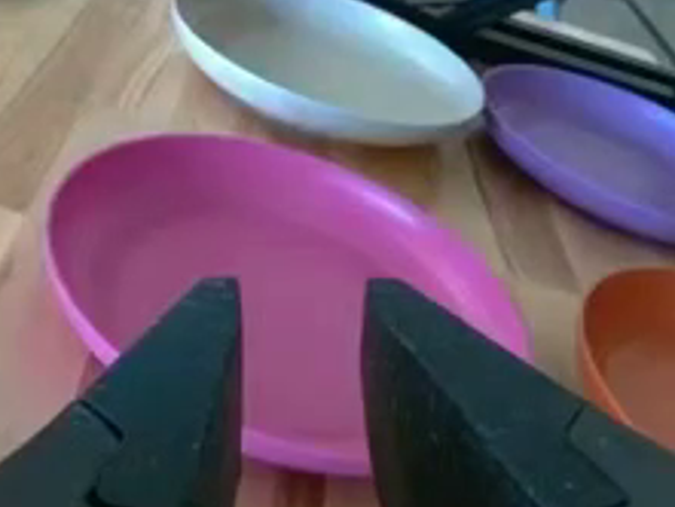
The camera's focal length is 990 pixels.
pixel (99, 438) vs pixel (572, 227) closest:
pixel (99, 438)
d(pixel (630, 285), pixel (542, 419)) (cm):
42.0
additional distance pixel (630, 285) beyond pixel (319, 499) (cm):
14.2
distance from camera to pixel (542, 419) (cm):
7.6
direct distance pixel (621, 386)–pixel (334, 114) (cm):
19.8
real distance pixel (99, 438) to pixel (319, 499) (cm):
27.6
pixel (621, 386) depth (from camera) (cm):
44.9
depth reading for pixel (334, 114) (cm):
53.2
